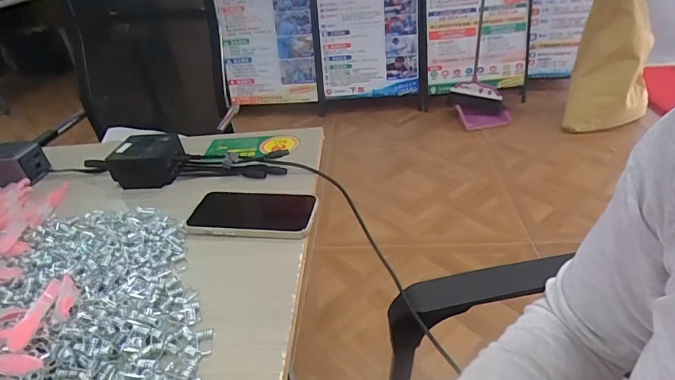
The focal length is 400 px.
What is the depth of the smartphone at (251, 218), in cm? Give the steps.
Opposite edges: (191, 213), (312, 217)
Actual size across the line of sight ≈ 14.3 cm
Size in the image = sqrt((312 - 191)^2 + (217 - 213)^2) = 121 px
Distance = focal length * actual size / size in the image = 400 * 14.3 / 121 = 47.3 cm
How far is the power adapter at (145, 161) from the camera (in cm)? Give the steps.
Opposite edges: (104, 159), (184, 159)
Actual size across the line of sight ≈ 11.3 cm
Size in the image = 184 - 104 = 80 px
Distance = focal length * actual size / size in the image = 400 * 11.3 / 80 = 56.5 cm
